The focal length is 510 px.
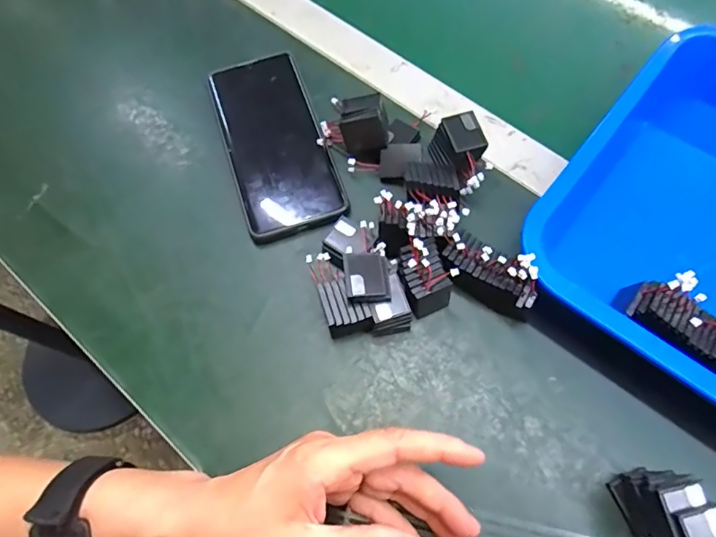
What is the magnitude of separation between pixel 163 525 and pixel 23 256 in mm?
230

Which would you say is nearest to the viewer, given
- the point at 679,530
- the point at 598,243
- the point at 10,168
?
the point at 679,530

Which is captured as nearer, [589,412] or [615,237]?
[589,412]

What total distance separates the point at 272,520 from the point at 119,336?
18.0cm

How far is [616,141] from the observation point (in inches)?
15.32

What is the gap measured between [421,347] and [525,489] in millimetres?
106

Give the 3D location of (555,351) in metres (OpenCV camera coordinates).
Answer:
(0.131, 0.055, 0.330)

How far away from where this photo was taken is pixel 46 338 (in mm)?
879

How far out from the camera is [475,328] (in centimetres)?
34.1

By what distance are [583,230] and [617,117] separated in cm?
8.1

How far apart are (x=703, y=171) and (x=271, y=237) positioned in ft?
1.093

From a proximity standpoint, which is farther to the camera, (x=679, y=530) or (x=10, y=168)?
(x=10, y=168)

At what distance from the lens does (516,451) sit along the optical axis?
30.9 centimetres

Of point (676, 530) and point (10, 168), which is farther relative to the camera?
point (10, 168)

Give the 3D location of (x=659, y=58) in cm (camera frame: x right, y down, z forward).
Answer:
(21.8, -15.1, 36.3)

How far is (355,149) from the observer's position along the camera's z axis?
390 millimetres

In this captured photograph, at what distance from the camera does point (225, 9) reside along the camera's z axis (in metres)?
0.477

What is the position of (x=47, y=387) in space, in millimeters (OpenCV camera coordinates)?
(-652, 251, 1073)

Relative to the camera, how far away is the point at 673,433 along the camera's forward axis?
31.0cm

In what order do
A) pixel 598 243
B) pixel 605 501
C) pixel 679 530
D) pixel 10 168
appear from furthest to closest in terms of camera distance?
1. pixel 10 168
2. pixel 598 243
3. pixel 605 501
4. pixel 679 530

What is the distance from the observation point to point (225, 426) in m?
0.327

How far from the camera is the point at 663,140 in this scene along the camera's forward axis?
39.4cm

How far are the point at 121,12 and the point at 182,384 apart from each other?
0.369 metres
